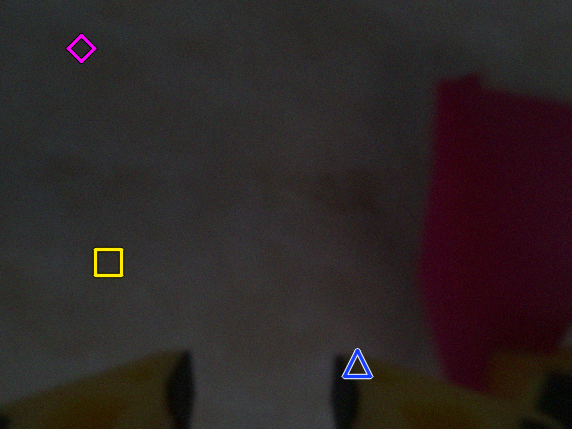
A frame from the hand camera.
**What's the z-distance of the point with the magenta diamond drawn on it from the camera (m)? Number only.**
0.201

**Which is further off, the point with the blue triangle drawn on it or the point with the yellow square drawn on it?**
point with the yellow square drawn on it

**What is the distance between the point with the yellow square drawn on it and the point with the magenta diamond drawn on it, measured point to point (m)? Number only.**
0.102

